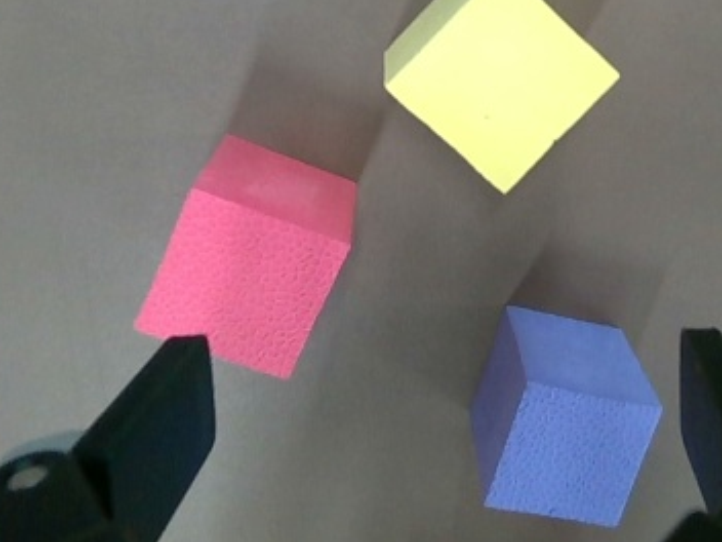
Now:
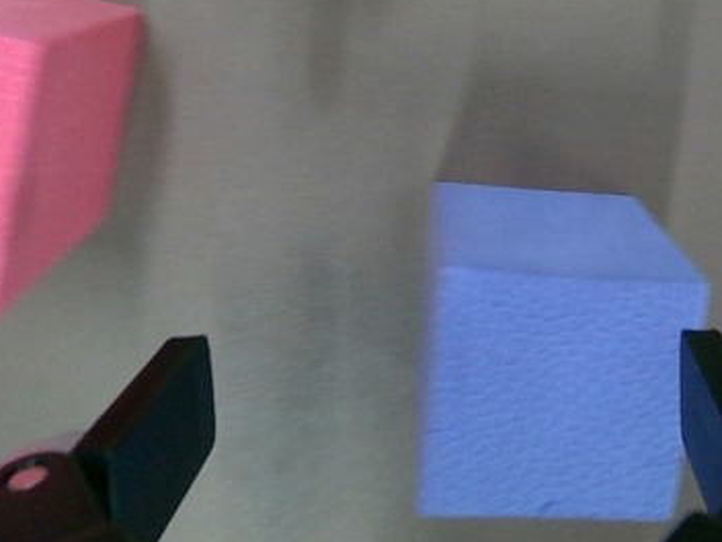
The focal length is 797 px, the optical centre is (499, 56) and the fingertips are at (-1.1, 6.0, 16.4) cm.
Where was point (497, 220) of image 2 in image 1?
[547, 344]
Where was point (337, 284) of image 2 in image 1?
[435, 355]
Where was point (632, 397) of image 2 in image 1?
[610, 460]
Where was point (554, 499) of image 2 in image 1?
[557, 508]
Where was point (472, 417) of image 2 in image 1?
[524, 459]
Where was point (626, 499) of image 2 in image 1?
[595, 513]
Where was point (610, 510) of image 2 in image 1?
[585, 517]
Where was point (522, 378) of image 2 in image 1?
[554, 443]
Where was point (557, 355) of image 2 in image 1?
[576, 433]
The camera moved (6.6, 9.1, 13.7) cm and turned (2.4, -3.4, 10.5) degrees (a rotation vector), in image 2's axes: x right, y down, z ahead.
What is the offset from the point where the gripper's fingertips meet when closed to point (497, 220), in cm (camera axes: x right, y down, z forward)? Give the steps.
In image 1: (547, 344)
Lens distortion: small
With the camera's turn undone = (547, 344) rotated by (-2.4, 3.4, -10.5) degrees = (652, 366)
Shift in x = 652 - 497 = 155 px
Pixels from centre = 652 - 499 = 153 px
Depth = (focal length * move right - pixels from centre * move ahead) / shift = (797 * 6.6 - 153 * 13.7) / 155 = (5260.2 - 2096.1) / 155 = 3164.1 / 155 = 20.4 cm
Right of the camera = (x - centre x) * depth / focal length = (497 - 499) * 20.4 / 797 = -0.1 cm
Down from the camera = (y - centre y) * depth / focal length = (220 - 56) * 20.4 / 797 = 4.2 cm
From the fingertips = (right, down, depth) - fingertips = (-0.1, 4.2, 20.4) - (-1.1, 6.0, 16.4) = (1.0, -1.8, 4.0) cm
If I closed now, would that point be between the fingertips? no
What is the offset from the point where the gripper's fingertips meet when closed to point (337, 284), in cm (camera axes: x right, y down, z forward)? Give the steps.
In image 1: (435, 355)
Lens distortion: small
With the camera's turn undone = (435, 355) rotated by (-2.4, 3.4, -10.5) degrees = (541, 396)
Shift in x = 541 - 337 = 204 px
Pixels from centre = 541 - 499 = 42 px
Depth = (focal length * move right - pixels from centre * move ahead) / shift = (797 * 6.6 - 42 * 13.7) / 204 = (5260.2 - 575.4) / 204 = 4684.8 / 204 = 23.0 cm
Right of the camera = (x - centre x) * depth / focal length = (337 - 499) * 23.0 / 797 = -4.7 cm
Down from the camera = (y - centre y) * depth / focal length = (284 - 56) * 23.0 / 797 = 6.6 cm
From the fingertips = (right, down, depth) - fingertips = (-4.7, 6.6, 23.0) - (-1.1, 6.0, 16.4) = (-3.6, 0.6, 6.6) cm
If I closed now, would that point be between the fingertips? no
